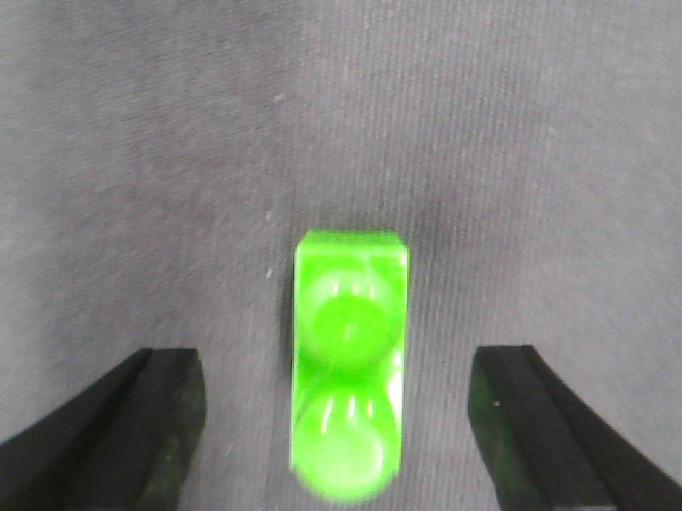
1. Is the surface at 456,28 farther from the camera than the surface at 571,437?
Yep.
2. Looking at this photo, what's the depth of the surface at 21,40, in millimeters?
The surface at 21,40 lies at roughly 167 mm from the camera.
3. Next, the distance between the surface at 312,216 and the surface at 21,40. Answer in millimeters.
The surface at 21,40 lies at a distance from the surface at 312,216 of about 107 mm.
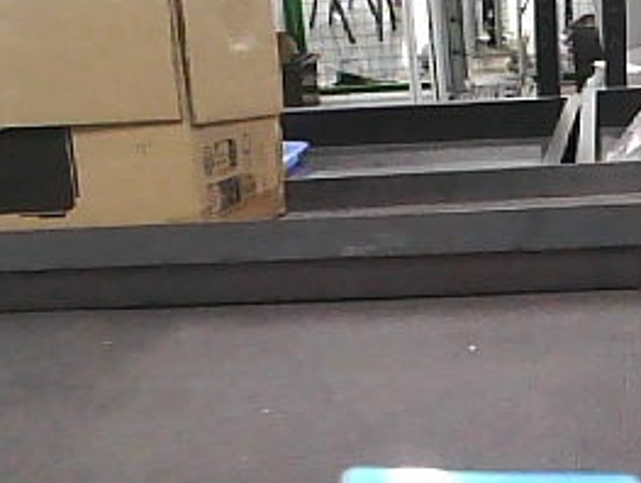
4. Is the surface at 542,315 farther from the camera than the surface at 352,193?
Nope.
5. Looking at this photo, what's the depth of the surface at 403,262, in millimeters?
The surface at 403,262 lies at roughly 1005 mm from the camera.
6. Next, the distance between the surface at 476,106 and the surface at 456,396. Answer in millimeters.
The surface at 456,396 lies at a distance from the surface at 476,106 of about 1033 mm.
